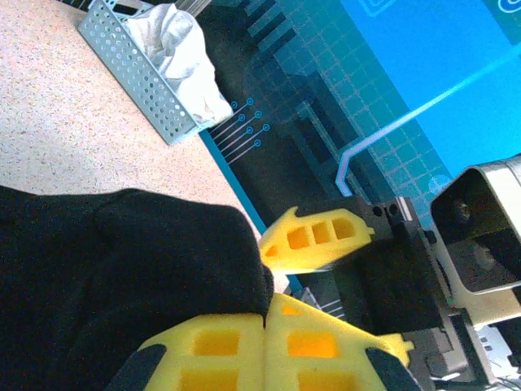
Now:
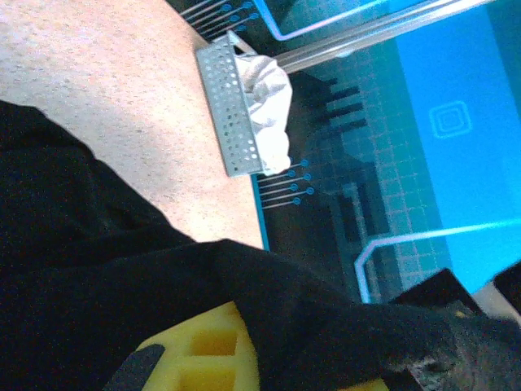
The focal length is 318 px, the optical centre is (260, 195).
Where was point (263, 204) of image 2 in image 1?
[227, 160]
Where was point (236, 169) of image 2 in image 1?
[172, 134]
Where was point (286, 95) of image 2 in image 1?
[197, 37]
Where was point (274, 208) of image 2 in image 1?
[239, 158]
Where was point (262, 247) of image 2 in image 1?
[238, 201]
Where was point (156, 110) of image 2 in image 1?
[42, 104]
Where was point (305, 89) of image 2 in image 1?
[223, 23]
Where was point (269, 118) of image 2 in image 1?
[187, 68]
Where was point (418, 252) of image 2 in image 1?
[393, 145]
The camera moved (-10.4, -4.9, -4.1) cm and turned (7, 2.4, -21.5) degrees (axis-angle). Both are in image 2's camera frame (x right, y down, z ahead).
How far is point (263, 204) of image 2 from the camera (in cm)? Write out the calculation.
Match in image 1: (227, 160)
Lens distortion: small
Corrected for the turn = (227, 160) rotated by (-7, -2.4, 21.5) degrees = (222, 186)
Parallax in x = 222 − 263 = -41 px
Pixels from centre = 222 − 260 = -38 px
Depth = (focal length × move right − pixels from centre × move ahead) / parallax = (318 × (-10.4) − (-38) × (-4.1)) / (-41) = (-3307.2 − 155.8) / (-41) = -3463 / (-41) = 84.5 cm
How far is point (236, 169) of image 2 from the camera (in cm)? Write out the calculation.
Match in image 1: (172, 134)
Lens distortion: small
Corrected for the turn = (172, 134) rotated by (-7, -2.4, 21.5) degrees = (181, 142)
Parallax in x = 181 − 236 = -55 px
Pixels from centre = 181 − 260 = -79 px
Depth = (focal length × move right − pixels from centre × move ahead) / parallax = (318 × (-10.4) − (-79) × (-4.1)) / (-55) = (-3307.2 − 323.9) / (-55) = -3631.1 / (-55) = 66.0 cm
